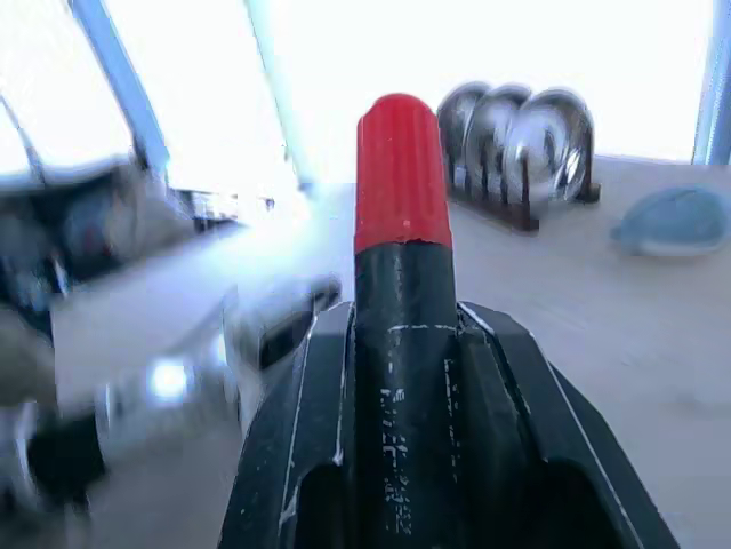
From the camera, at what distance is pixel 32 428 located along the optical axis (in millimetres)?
311

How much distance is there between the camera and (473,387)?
0.217 feet

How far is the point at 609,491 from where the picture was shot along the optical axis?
0.179 ft

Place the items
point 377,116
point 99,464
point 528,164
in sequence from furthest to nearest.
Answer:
point 528,164, point 99,464, point 377,116

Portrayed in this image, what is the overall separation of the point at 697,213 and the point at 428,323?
0.441 metres

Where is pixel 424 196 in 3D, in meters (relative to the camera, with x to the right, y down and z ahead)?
(0.013, -0.017, 0.093)

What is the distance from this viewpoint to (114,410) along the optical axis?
321mm

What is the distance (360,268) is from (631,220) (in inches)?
17.33

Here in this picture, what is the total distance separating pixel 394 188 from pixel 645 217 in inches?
16.83

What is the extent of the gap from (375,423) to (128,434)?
31.4 cm

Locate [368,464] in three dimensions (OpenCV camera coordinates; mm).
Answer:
(1, 29, 67)

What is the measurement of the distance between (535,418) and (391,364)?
2.4 cm

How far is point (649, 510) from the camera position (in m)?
0.054

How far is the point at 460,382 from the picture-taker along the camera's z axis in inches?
2.86

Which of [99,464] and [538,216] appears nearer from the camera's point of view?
[99,464]

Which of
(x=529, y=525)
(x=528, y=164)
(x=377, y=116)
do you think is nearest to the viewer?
(x=529, y=525)

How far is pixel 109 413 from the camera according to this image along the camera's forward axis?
1.053 feet

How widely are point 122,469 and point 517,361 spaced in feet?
1.298

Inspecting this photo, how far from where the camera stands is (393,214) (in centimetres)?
9.1

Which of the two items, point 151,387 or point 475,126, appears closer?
point 151,387

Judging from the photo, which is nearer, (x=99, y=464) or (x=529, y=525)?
(x=529, y=525)

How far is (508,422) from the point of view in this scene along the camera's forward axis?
60 mm

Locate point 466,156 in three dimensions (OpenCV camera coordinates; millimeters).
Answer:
(141, -158, 590)
